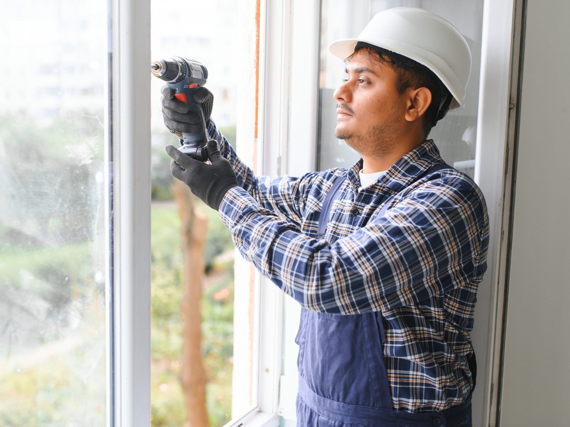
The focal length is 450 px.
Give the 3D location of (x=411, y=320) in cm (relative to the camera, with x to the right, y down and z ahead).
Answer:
(30, 25, 106)

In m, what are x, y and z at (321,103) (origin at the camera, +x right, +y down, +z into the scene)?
(0.13, -0.40, 1.67)

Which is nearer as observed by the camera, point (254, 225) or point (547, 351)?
point (254, 225)

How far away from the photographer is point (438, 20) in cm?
118

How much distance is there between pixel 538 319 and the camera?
142 centimetres

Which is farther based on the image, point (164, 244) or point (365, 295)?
point (164, 244)

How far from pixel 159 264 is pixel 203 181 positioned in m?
4.07

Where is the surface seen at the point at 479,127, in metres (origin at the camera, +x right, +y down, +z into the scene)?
(0.58, -0.26, 1.36)

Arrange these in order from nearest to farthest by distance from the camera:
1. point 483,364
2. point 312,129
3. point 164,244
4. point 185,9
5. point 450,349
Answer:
point 450,349
point 483,364
point 312,129
point 185,9
point 164,244

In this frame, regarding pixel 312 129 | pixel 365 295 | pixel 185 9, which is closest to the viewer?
pixel 365 295

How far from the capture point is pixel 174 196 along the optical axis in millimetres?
4561

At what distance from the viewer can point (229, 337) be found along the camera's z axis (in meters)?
4.45

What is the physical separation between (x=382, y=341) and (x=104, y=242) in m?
0.68

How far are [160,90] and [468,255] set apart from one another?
34.2 inches

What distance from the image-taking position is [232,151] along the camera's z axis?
1410 mm

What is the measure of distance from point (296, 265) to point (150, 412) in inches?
20.7

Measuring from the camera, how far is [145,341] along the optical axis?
42.7 inches

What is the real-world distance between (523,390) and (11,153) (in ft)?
5.12

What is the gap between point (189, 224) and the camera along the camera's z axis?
15.6ft

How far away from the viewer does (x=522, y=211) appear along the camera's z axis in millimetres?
1399

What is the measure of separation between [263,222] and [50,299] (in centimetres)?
48

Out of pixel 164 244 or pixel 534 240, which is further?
pixel 164 244

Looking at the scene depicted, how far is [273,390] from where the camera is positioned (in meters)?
1.78
